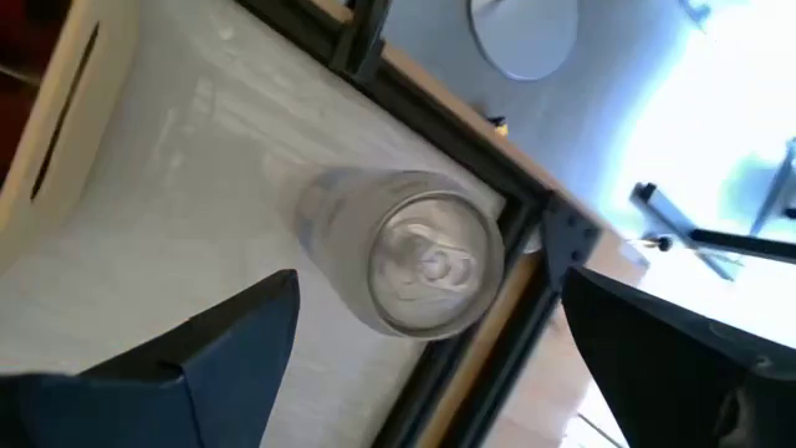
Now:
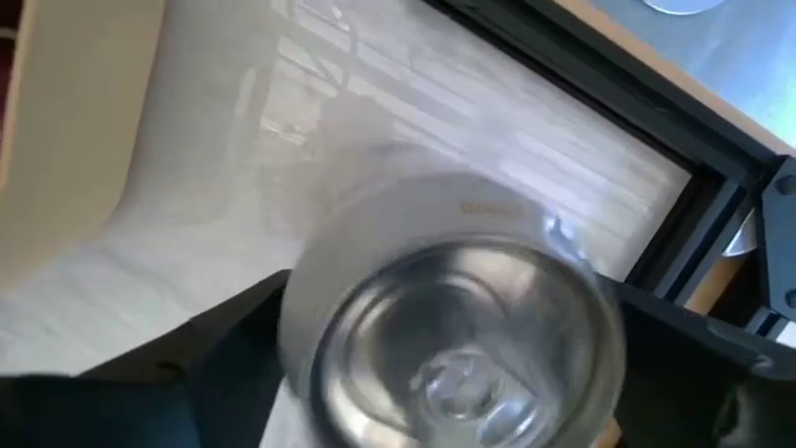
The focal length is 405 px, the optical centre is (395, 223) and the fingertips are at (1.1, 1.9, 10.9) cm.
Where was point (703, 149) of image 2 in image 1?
[508, 184]
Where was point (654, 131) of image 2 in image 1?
[479, 170]
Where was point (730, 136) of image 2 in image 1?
[522, 176]
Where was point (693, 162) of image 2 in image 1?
[504, 191]
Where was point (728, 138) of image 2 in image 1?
[520, 177]
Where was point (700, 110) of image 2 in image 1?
[506, 158]
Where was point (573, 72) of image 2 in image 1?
[428, 127]
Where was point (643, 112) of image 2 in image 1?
[473, 157]
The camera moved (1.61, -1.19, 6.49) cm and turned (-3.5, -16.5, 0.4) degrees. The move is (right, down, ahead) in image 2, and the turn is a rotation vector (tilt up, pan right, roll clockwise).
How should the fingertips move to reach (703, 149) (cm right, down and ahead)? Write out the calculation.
In image 1: (508, 184)
Lens distortion: small
Corrected for the turn = (508, 184) rotated by (3.5, 16.5, -0.4) degrees = (650, 150)
Parallax in x = 650 - 703 = -53 px
Pixels from centre = 650 - 395 = 255 px
Depth = (focal length · move right - pixels from centre · move ahead) / parallax = (405 · 1.61 - 255 · 6.49) / (-53) = (652.05 - 1654.95) / (-53) = -1002.9 / (-53) = 18.9 cm
Right of the camera ≈ 14.6 cm
Down from the camera ≈ -3.5 cm
From the fingertips = (right, down, depth) - fingertips = (14.6, -3.5, 18.9) - (1.1, 1.9, 10.9) = (13.5, -5.4, 8.0) cm
Would the fingertips close on that exact spot? no
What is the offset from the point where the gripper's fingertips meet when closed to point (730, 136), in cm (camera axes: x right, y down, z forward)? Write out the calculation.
In image 1: (522, 176)
Lens distortion: small
Corrected for the turn = (522, 176) rotated by (3.5, 16.5, -0.4) degrees = (669, 140)
Parallax in x = 669 - 730 = -61 px
Pixels from centre = 669 - 395 = 274 px
Depth = (focal length · move right - pixels from centre · move ahead) / parallax = (405 · 1.61 - 274 · 6.49) / (-61) = (652.05 - 1778.26) / (-61) = -1126.21 / (-61) = 18.5 cm
Right of the camera ≈ 15.5 cm
Down from the camera ≈ -4.1 cm
From the fingertips = (right, down, depth) - fingertips = (15.5, -4.1, 18.5) - (1.1, 1.9, 10.9) = (14.4, -6.0, 7.6) cm
Would the fingertips close on that exact spot? no
